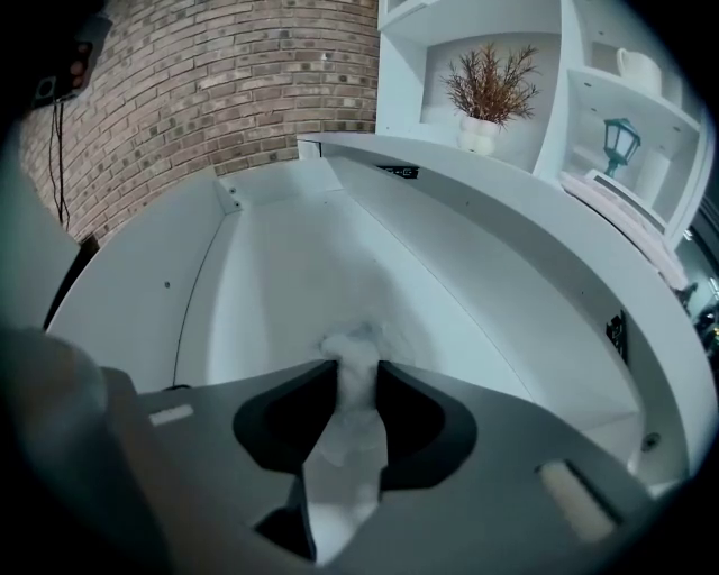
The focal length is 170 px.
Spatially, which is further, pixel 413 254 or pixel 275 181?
pixel 275 181

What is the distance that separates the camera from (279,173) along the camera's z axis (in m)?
0.31

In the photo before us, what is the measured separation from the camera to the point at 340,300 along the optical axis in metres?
0.17

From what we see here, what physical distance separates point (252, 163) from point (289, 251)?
81.1 cm

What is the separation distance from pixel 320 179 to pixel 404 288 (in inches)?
13.08

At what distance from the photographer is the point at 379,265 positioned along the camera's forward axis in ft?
0.68

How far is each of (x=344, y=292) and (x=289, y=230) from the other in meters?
0.16

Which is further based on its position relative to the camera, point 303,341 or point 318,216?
point 318,216

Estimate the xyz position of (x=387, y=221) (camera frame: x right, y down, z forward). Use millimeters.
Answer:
(40, -92, 243)

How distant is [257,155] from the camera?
2.067 feet

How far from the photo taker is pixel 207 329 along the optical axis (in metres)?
0.14

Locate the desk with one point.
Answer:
(528, 215)

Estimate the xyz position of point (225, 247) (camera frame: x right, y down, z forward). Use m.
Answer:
(-0.221, -0.059, 0.231)

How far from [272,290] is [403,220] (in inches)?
6.81

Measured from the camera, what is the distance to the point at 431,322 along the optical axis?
0.16 meters

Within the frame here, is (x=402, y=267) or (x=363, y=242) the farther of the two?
(x=363, y=242)

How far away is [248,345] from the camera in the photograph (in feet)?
0.44

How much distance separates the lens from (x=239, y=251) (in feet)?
0.74

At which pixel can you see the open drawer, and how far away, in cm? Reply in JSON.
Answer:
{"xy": [253, 264], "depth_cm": 20.4}
